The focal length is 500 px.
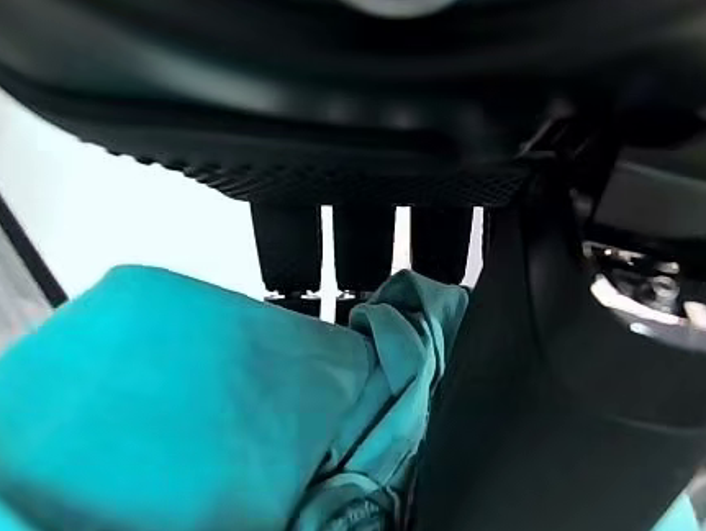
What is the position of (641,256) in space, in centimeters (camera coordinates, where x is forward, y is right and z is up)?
(5.8, 3.5, 0.1)

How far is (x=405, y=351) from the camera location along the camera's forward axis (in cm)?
9.7

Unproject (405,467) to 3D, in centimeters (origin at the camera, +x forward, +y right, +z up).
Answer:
(8.6, 0.9, -3.6)

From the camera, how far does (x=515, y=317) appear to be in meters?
0.059

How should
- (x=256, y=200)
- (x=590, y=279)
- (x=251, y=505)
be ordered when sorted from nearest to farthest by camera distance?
(x=590, y=279) < (x=251, y=505) < (x=256, y=200)

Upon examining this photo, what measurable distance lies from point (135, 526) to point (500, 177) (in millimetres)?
70

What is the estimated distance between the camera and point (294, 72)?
0.175 feet

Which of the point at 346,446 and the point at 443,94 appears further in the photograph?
the point at 346,446

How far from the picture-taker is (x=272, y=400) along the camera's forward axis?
0.082m

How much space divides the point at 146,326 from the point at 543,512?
0.211ft

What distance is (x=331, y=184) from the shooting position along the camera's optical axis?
0.081 metres

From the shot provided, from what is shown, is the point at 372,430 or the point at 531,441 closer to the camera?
the point at 531,441

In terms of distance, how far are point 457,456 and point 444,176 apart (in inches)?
1.61

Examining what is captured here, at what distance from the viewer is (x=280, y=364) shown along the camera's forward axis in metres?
0.086

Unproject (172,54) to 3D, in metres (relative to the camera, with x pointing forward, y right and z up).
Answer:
(0.053, -0.017, 0.021)

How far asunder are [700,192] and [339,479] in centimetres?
6.8

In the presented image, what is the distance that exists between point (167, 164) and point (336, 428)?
0.049 m

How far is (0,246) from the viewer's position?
1056 millimetres

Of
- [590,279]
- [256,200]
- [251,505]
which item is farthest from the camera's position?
[256,200]

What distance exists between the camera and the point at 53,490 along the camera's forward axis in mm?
66

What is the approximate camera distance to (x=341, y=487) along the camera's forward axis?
81 mm

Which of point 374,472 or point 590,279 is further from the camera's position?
point 374,472
